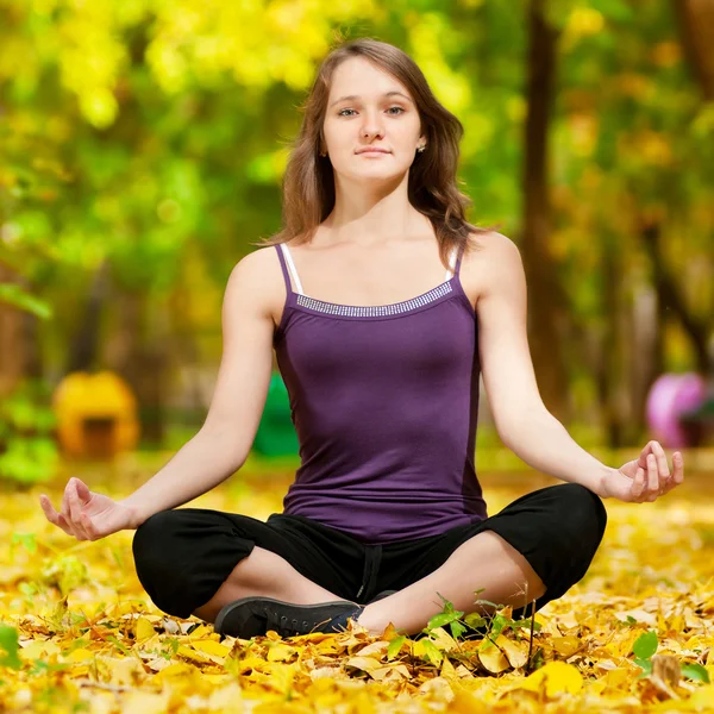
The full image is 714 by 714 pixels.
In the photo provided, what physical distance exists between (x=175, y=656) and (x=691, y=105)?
34.2 ft

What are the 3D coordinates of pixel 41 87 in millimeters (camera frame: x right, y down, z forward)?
(-3586, -3060, 14656)

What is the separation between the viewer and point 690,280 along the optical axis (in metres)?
26.6

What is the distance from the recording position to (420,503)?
381 centimetres

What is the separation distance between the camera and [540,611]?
4.55 metres

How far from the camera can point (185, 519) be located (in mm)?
3510

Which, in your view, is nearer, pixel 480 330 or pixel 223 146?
pixel 480 330

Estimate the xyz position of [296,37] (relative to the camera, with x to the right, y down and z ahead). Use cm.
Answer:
(-50, -268, 1082)

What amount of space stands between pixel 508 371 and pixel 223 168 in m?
12.8

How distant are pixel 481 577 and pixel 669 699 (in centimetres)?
69

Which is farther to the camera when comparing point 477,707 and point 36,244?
point 36,244

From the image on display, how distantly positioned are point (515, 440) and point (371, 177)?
0.92 m

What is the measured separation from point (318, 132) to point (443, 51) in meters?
8.23

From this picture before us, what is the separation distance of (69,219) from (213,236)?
2.52 meters

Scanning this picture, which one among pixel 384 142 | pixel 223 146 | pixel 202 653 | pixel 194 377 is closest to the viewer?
pixel 202 653

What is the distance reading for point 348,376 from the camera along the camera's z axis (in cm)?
384

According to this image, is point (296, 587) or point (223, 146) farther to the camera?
point (223, 146)

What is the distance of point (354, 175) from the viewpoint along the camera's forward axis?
4.00m

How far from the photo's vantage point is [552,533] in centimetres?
343

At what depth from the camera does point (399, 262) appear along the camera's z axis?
404 centimetres

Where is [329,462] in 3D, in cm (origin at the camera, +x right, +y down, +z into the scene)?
(-8, 32, 389)

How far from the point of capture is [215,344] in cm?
3934

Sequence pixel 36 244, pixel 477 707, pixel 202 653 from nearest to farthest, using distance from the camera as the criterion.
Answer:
1. pixel 477 707
2. pixel 202 653
3. pixel 36 244
